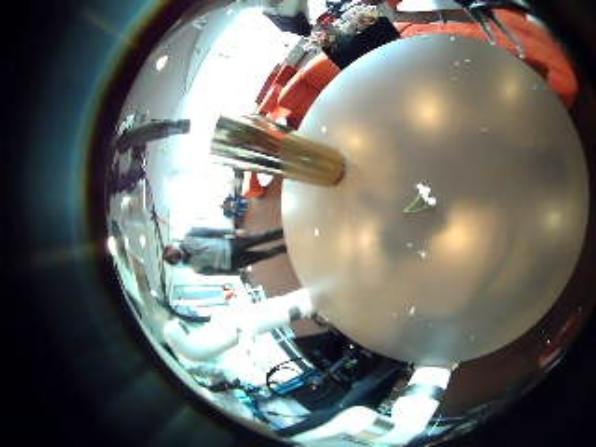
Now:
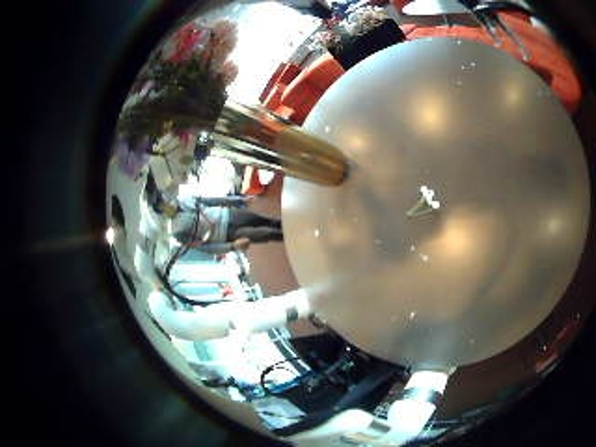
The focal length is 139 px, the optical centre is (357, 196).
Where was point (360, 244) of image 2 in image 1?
[360, 243]
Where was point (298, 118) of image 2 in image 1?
[295, 118]
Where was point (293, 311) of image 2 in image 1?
[296, 311]
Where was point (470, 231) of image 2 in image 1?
[468, 228]
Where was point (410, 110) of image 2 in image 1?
[406, 109]
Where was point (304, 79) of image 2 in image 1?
[300, 79]
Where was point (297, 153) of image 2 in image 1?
[296, 157]
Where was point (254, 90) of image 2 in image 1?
[251, 91]
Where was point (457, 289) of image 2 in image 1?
[456, 285]
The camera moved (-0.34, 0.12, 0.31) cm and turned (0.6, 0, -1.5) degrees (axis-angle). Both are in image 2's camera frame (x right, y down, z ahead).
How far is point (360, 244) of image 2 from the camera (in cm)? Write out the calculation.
In image 1: (360, 243)
Lens distortion: small
Corrected for the turn = (360, 243) rotated by (-0.6, 0, 1.5) degrees = (359, 245)
Shift in x = 359 - 360 = -1 px, too small to triangulate
Depth by eye: about 28.8 cm
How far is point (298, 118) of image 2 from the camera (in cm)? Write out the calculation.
In image 1: (295, 118)
Lens distortion: too large to triangulate
Depth by eye: about 158.1 cm
